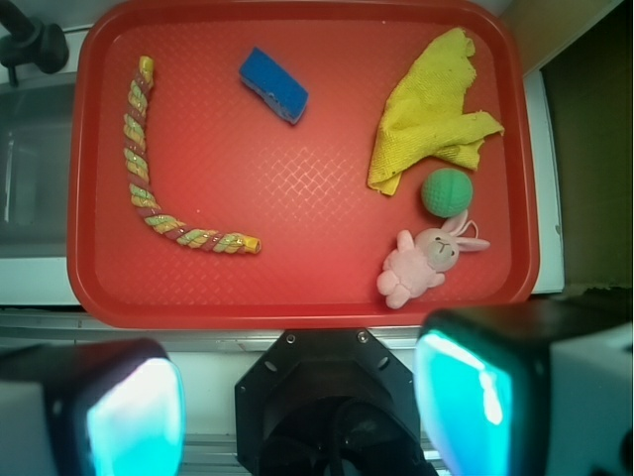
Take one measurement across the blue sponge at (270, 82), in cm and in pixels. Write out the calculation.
Real span ~ 7.2 cm
Edge pixels: (246, 58), (302, 113)
Span in the image = sqrt((302 - 246)**2 + (113 - 58)**2) = 78 px
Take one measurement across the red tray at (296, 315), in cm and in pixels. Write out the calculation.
Real span ~ 41.7 cm
Edge pixels: (72, 164), (530, 164)
Span in the image = 530 - 72 = 458 px
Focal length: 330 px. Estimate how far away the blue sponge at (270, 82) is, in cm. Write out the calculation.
Distance from the camera = focal length * real span / span in the image = 330 * 7.2 / 78 = 30.5 cm
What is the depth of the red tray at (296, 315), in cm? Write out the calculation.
Distance from the camera = focal length * real span / span in the image = 330 * 41.7 / 458 = 30.0 cm
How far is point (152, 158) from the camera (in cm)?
29.7
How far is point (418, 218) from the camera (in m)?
0.30
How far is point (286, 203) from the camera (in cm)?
29.5
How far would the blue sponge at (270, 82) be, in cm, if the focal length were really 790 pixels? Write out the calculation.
Distance from the camera = focal length * real span / span in the image = 790 * 7.2 / 78 = 72.9 cm
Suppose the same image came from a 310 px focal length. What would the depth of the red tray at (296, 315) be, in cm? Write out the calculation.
Distance from the camera = focal length * real span / span in the image = 310 * 41.7 / 458 = 28.2 cm
